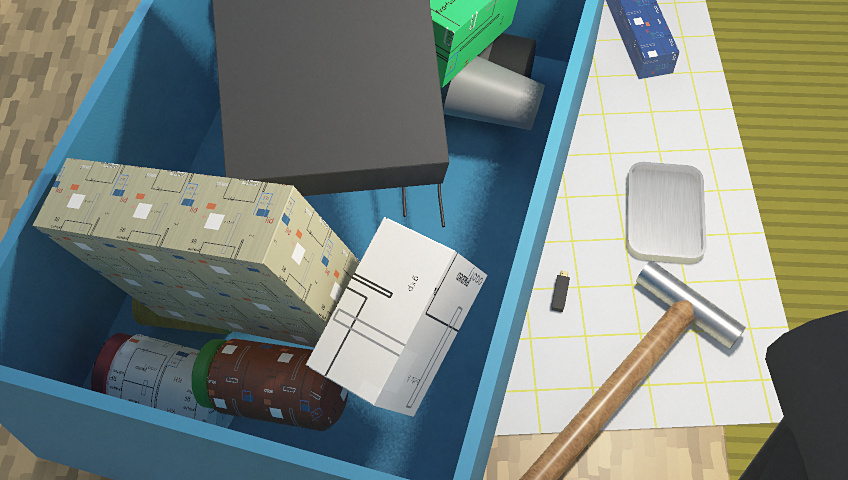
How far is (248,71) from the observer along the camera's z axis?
0.819 metres

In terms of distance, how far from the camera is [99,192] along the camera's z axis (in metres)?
0.762

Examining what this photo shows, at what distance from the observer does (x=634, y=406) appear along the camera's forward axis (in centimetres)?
93.0

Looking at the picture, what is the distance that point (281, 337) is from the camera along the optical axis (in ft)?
2.779

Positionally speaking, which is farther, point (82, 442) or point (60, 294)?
point (60, 294)

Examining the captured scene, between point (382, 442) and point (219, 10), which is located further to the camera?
point (382, 442)

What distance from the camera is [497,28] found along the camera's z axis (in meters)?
0.993

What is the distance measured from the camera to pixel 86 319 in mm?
921

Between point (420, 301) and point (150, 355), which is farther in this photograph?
point (150, 355)

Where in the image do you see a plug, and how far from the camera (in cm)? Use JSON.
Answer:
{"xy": [560, 291], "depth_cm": 98.4}

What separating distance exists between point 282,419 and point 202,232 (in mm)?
181

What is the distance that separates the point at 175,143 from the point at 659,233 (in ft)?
1.664

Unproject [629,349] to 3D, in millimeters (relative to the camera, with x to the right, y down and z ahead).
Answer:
(199, 106, 960)

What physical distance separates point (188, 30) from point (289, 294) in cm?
38.8

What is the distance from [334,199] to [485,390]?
1.307ft

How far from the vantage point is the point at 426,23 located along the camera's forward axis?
839 millimetres

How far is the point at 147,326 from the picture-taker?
976mm

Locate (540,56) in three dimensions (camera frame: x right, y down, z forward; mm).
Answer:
(134, -212, 1144)

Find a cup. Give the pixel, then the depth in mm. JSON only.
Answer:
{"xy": [493, 95], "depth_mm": 980}
